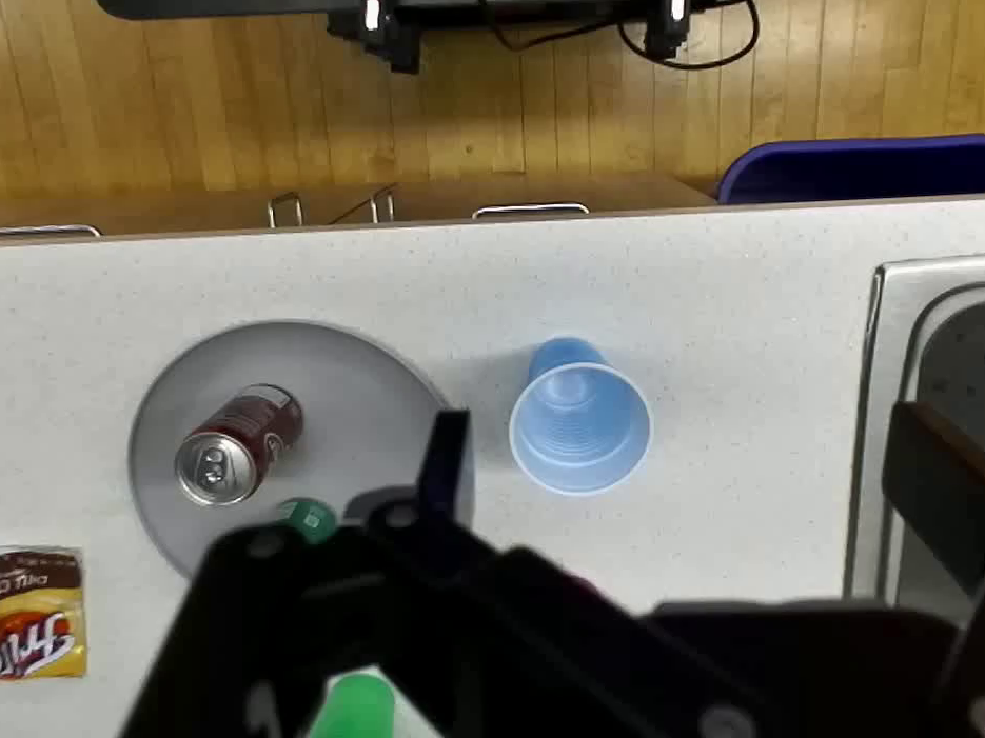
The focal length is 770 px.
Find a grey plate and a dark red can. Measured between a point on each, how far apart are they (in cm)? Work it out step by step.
Grey plate: pixel (372, 402), depth ≈ 60.1 cm
Dark red can: pixel (231, 450), depth ≈ 50.0 cm
Difference across the image ≈ 7.4 cm
Depth difference = 60.1 − 50.0 = 10.1 cm
Distance = √(difference across the image² + depth difference²) = √(7.4² + 10.1²) = 12.5 cm
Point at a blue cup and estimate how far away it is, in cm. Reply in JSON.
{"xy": [583, 413], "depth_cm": 59.2}
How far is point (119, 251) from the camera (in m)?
0.567
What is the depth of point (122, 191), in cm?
139.1
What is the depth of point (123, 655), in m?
0.670
